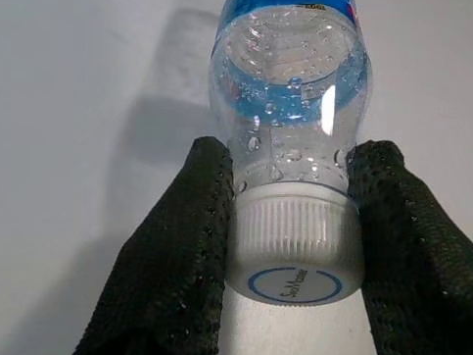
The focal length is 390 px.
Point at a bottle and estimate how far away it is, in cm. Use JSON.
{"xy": [291, 65], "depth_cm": 11.1}
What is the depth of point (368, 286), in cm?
8.1
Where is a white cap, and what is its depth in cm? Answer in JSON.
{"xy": [295, 231], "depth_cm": 7.8}
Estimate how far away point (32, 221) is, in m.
0.125
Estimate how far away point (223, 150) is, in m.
0.097
